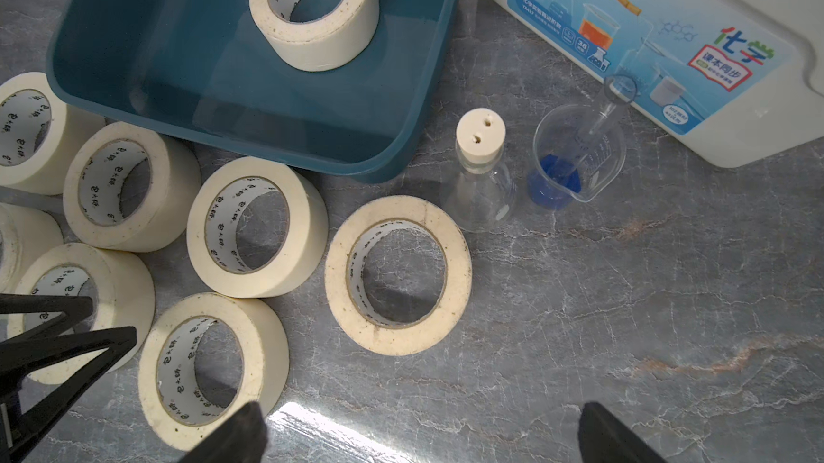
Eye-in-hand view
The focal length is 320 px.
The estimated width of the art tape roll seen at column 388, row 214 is 116 millimeters.
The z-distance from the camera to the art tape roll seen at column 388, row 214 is 259 millimeters.
